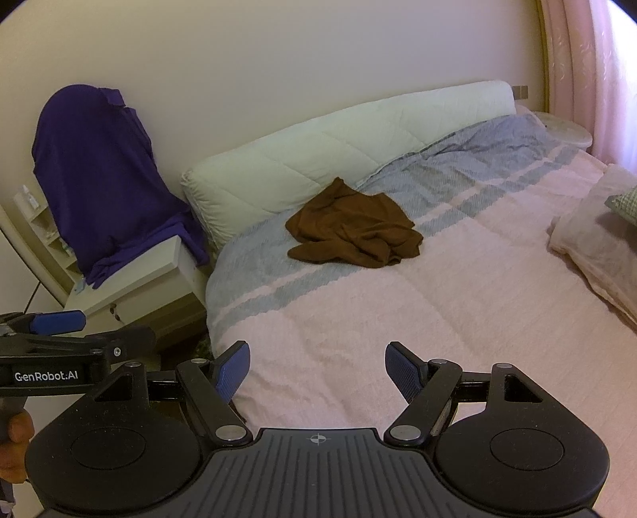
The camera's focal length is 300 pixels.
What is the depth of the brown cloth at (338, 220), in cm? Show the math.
Real size ≈ 36.9 cm
Endpoints: (291, 217), (412, 227)
Size in pixels = sqrt((412 - 291)^2 + (227 - 217)^2) = 121 px
Depth = focal length * real size / size in pixels = 300 * 36.9 / 121 = 91.5 cm
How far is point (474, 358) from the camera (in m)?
0.528
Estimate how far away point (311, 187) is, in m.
0.990
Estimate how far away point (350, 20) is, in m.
0.854
